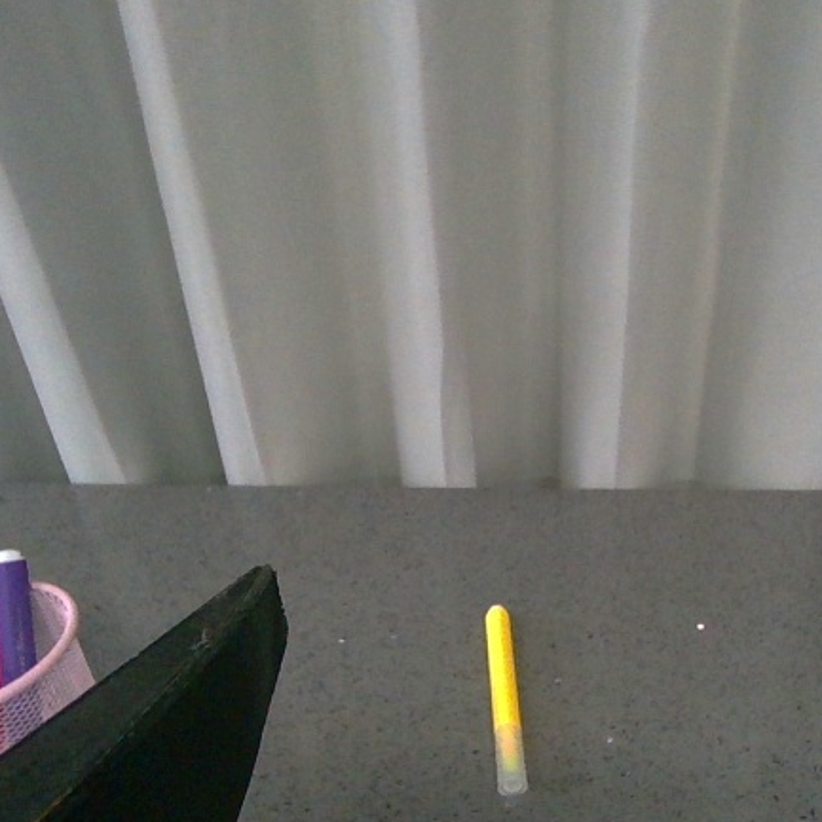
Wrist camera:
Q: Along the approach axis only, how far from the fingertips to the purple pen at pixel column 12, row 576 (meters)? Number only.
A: 0.210
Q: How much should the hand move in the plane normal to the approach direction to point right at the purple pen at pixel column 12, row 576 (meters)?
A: 0.266 to the left, 0.185 down
